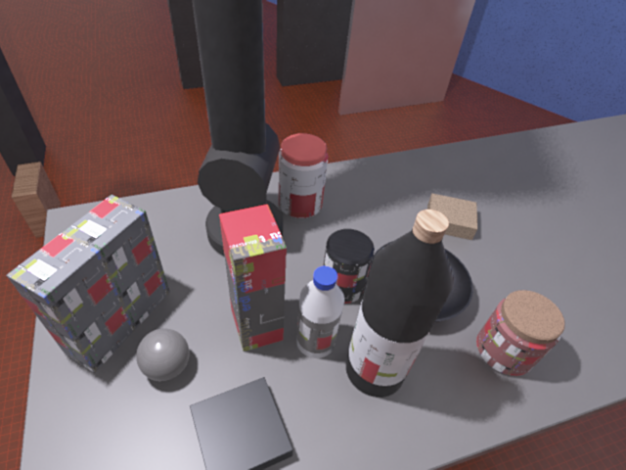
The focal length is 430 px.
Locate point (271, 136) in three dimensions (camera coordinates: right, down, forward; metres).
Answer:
(-0.068, -0.160, 0.692)

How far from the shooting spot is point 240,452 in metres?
0.521

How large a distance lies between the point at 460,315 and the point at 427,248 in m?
0.345

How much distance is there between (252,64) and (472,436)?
0.568m

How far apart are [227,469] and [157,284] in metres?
0.290

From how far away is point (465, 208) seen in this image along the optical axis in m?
0.847

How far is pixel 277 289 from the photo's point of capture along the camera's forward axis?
554 millimetres

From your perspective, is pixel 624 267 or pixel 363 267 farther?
pixel 624 267

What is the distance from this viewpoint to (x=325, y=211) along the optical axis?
0.860 meters

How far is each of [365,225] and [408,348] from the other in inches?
14.46

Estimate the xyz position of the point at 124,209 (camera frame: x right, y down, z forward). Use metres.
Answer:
(-0.252, -0.035, 0.564)

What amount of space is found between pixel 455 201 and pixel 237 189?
44.9 cm

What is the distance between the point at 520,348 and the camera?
0.591m

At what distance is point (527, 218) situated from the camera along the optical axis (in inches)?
34.92

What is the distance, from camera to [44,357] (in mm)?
610

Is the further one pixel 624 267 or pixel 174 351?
pixel 624 267

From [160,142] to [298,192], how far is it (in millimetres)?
1914

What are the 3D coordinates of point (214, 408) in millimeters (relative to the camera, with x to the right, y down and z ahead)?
(-129, 227, 554)

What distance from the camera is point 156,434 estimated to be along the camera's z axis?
552 mm

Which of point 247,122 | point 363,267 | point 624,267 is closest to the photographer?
point 247,122

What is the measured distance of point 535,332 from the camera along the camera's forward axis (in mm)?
577

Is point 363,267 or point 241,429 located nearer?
point 241,429

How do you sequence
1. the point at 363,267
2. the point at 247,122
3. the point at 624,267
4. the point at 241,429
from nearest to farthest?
the point at 241,429 < the point at 247,122 < the point at 363,267 < the point at 624,267
